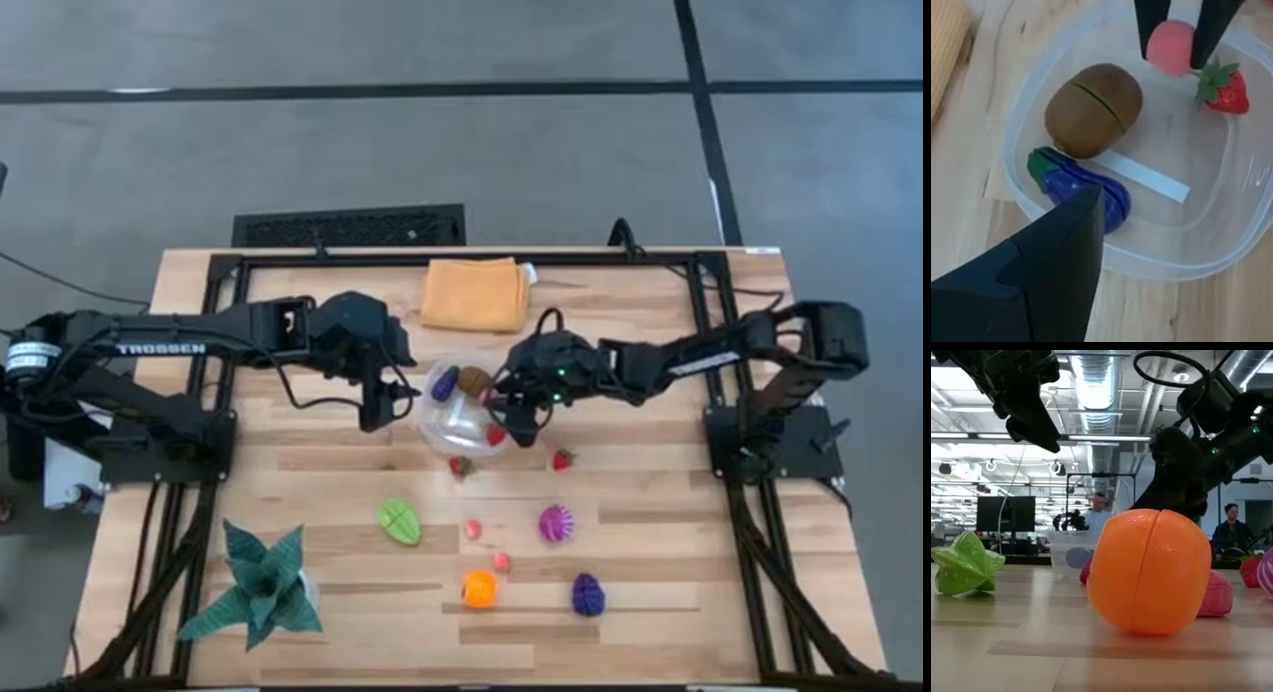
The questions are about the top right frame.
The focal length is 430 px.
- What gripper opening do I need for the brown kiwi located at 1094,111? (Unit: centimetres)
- 6.6 cm
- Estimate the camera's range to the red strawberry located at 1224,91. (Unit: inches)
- 11.5 in
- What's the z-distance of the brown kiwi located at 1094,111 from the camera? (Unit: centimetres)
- 25.9 cm
